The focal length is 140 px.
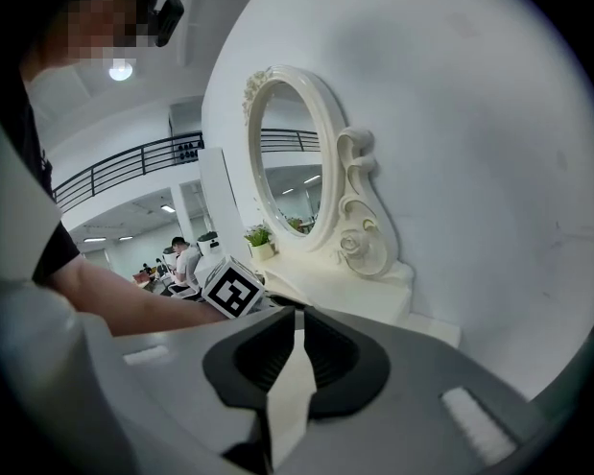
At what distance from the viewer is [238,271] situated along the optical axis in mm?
184

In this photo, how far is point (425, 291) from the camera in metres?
0.234

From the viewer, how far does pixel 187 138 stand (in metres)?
2.805

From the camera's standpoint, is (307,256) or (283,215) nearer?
(307,256)

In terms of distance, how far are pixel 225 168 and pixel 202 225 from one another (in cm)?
336.1

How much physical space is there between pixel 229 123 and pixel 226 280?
1223 mm

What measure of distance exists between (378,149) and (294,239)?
16.26 inches

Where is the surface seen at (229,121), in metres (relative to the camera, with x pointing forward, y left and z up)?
(0.856, 0.506, 0.871)

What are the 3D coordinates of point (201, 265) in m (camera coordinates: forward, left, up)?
(1.468, 1.081, -0.318)

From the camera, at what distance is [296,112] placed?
36.5cm

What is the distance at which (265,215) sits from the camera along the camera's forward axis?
2.328 feet

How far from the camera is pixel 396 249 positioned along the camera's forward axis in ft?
0.847

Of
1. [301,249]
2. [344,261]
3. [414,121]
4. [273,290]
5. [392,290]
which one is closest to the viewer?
[414,121]

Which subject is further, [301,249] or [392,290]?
[301,249]

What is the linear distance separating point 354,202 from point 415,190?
0.119 meters

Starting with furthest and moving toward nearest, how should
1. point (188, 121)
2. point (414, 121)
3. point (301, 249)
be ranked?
point (188, 121) > point (301, 249) > point (414, 121)

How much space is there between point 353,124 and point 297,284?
1.422ft

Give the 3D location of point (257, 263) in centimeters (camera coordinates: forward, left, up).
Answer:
(72.0, 20.1, -13.3)

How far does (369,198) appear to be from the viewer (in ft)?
0.853

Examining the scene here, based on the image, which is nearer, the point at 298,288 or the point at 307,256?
the point at 298,288

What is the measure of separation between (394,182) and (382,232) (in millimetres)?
99

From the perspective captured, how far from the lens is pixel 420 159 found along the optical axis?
0.594 ft

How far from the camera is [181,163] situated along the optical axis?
2792mm
